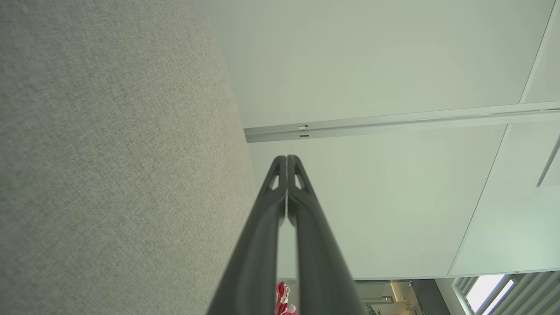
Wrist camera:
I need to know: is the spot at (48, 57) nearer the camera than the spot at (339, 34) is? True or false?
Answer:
True
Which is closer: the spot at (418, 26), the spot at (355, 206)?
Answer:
The spot at (418, 26)
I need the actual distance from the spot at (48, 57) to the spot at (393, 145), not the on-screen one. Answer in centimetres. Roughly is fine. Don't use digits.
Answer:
Eighty-one centimetres
